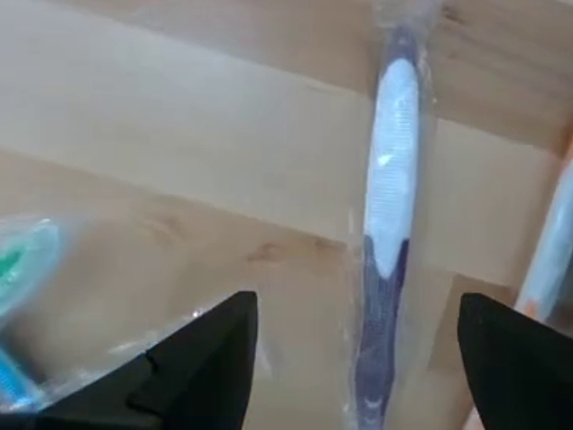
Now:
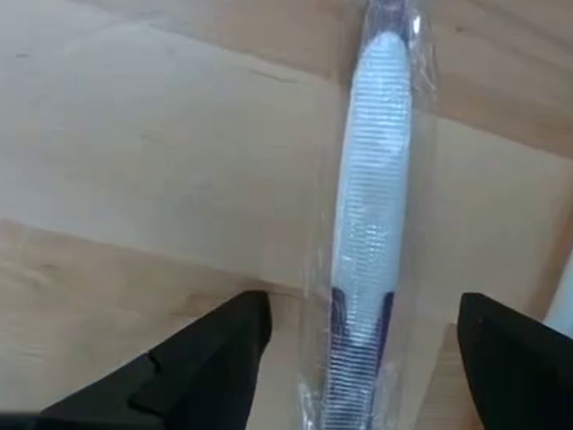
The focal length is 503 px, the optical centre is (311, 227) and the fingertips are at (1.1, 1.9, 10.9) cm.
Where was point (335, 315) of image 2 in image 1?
[366, 261]
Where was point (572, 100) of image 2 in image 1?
[539, 105]
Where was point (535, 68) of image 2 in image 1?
[510, 82]
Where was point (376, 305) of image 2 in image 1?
[396, 251]
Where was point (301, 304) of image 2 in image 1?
[342, 253]
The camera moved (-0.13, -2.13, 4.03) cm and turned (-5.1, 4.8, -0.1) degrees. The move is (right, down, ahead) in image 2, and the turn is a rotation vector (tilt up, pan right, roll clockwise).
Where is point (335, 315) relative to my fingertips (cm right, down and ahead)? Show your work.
Match in image 1: (366, 261)
Lens distortion: small
Without the rotation = (366, 261) rotated by (5.1, -4.8, 0.1) degrees = (324, 216)
Disparity in y = 216 - 315 = -99 px
Pixels from centre = 216 - 227 = -11 px
Depth = (focal length × move down - pixels from centre × move ahead) / disparity = (503 × (-2.13) - (-11) × 4.03) / (-99) = (-1071.39 - (-44.33)) / (-99) = -1027.06 / (-99) = 10.4 cm
Right of the camera = (x - centre x) × depth / focal length = (335 - 311) × 10.4 / 503 = 0.5 cm
Down from the camera = (y - centre y) × depth / focal length = (315 - 227) × 10.4 / 503 = 1.8 cm
From the fingertips = (right, down, depth) - fingertips = (0.5, 1.8, 10.4) - (1.1, 1.9, 10.9) = (-0.6, -0.1, -0.5) cm
Would closing now pinch that exact spot? yes
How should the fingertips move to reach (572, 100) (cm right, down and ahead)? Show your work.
Match in image 1: (539, 105)
Lens distortion: small
Without the rotation = (539, 105) rotated by (5.1, -4.8, 0.1) degrees = (495, 62)
Disparity in x = 495 - 572 = -77 px
Pixels from centre = 495 - 311 = 184 px
Depth = (focal length × move right - pixels from centre × move ahead) / disparity = (503 × (-0.13) - 184 × 4.03) / (-77) = (-65.39 - 741.52) / (-77) = -806.91 / (-77) = 10.5 cm
Right of the camera = (x - centre x) × depth / focal length = (572 - 311) × 10.5 / 503 = 5.4 cm
Down from the camera = (y - centre y) × depth / focal length = (100 - 227) × 10.5 / 503 = -2.7 cm
From the fingertips = (right, down, depth) - fingertips = (5.4, -2.7, 10.5) - (1.1, 1.9, 10.9) = (4.3, -4.6, -0.4) cm
Would closing now pinch that exact spot? no
